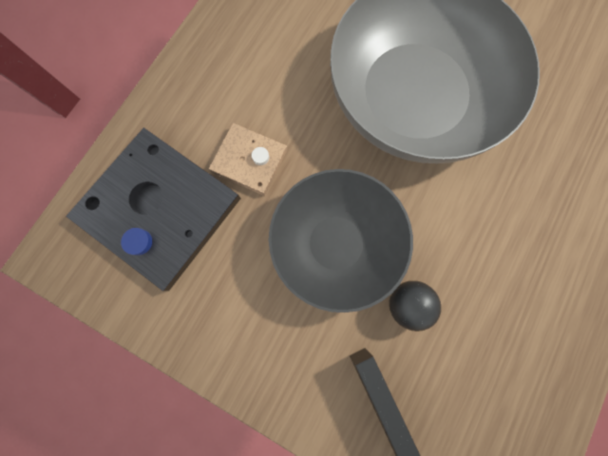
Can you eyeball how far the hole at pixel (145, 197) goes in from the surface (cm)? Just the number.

1.5

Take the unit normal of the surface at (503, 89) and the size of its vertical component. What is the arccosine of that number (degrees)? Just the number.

40

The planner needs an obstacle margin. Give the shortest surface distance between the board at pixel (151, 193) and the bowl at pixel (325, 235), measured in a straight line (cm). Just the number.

6.4

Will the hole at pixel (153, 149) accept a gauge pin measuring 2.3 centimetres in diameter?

no

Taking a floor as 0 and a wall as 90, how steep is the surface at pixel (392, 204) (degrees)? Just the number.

65

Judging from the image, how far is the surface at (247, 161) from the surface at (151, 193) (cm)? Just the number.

13.2

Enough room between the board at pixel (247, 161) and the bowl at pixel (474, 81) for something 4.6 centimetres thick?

yes

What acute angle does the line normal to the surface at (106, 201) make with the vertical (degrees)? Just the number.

0

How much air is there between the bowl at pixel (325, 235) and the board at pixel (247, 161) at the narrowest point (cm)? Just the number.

4.3

